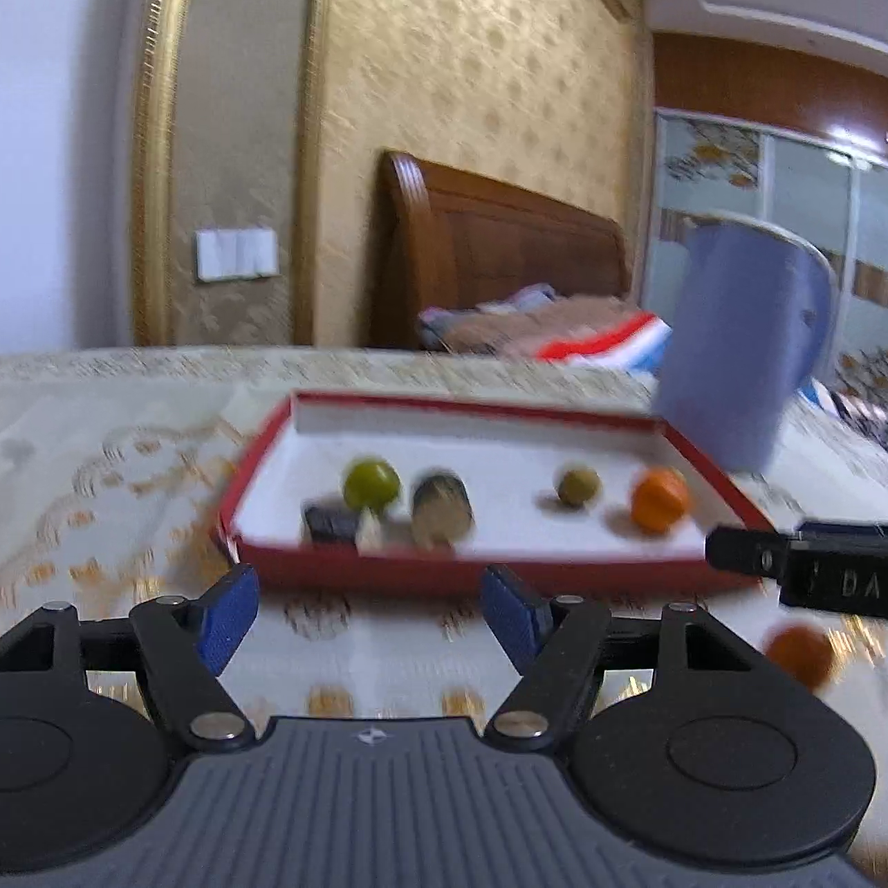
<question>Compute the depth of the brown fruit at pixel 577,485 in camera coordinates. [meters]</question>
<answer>Somewhere near 0.319 m.</answer>
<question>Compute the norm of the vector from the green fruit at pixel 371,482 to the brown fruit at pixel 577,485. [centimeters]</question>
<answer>Estimated: 13.6 cm.</answer>
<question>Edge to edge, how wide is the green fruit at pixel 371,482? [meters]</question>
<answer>0.034 m or so.</answer>
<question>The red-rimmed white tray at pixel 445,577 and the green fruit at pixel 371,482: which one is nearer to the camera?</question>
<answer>The red-rimmed white tray is closer to the camera.</answer>
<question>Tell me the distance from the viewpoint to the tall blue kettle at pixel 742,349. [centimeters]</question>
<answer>That's 37.3 cm.</answer>
